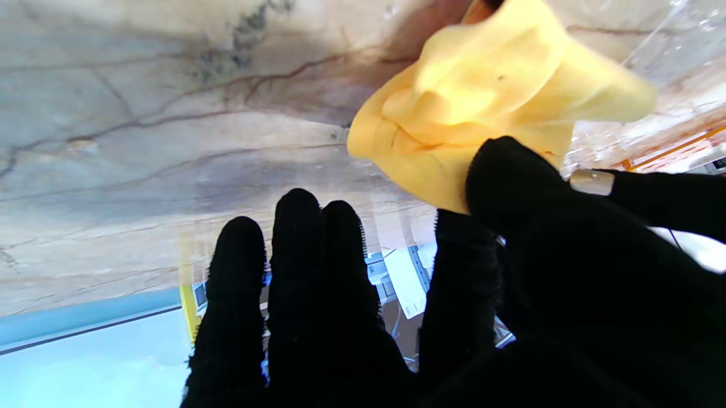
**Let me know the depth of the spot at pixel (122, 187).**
12 centimeters

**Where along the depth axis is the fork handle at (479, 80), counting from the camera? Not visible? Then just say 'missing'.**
missing

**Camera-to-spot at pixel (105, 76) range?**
7 centimeters

